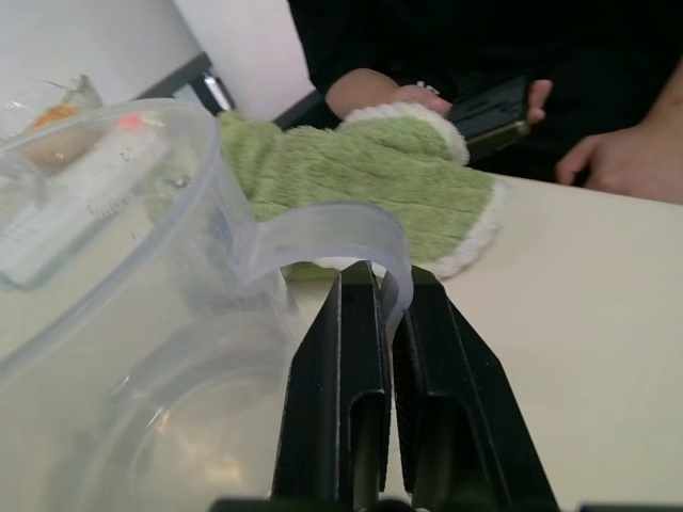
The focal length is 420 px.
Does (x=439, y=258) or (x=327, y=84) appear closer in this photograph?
(x=439, y=258)

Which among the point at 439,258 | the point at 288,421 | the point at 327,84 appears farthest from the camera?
the point at 327,84

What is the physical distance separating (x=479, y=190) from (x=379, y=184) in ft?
0.16

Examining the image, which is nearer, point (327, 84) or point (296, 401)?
point (296, 401)

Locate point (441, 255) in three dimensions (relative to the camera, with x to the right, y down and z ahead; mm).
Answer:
(46, 1, 188)

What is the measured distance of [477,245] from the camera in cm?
19.2

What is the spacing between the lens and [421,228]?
19.4 cm

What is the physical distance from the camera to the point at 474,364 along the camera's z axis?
2.57 inches

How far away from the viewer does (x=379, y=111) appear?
22.4 cm

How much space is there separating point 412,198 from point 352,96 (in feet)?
1.48

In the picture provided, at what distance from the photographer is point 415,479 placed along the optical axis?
0.07 meters

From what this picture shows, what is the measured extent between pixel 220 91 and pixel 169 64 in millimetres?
106

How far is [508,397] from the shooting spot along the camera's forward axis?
0.06m

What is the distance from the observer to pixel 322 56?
61.3 centimetres

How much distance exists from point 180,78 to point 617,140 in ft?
2.42

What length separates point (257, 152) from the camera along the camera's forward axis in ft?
0.72

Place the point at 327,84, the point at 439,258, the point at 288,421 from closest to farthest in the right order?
the point at 288,421 < the point at 439,258 < the point at 327,84

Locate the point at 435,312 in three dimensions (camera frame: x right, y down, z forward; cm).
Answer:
(1.7, 1.0, 7.3)

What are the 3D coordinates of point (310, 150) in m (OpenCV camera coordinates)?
(-0.013, -0.049, 0.203)

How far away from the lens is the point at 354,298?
2.90 inches

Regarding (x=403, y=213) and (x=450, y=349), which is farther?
(x=403, y=213)

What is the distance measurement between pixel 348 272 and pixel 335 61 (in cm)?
59.9

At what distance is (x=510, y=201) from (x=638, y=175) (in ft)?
0.80
